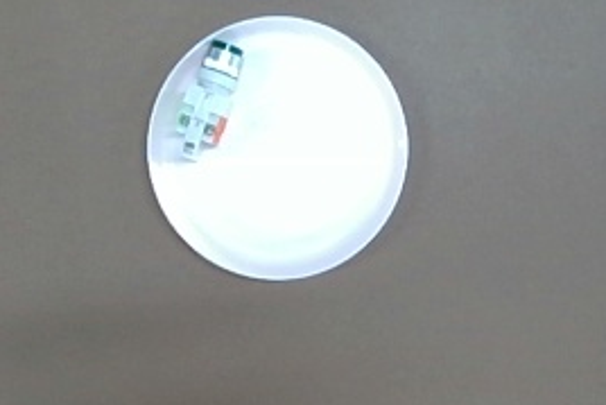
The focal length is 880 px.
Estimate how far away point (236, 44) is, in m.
0.614
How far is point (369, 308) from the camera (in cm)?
65.1
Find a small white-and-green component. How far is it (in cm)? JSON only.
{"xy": [206, 105], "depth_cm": 59.9}
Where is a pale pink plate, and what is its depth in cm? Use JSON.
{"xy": [319, 209], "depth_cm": 63.4}
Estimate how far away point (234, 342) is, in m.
0.656
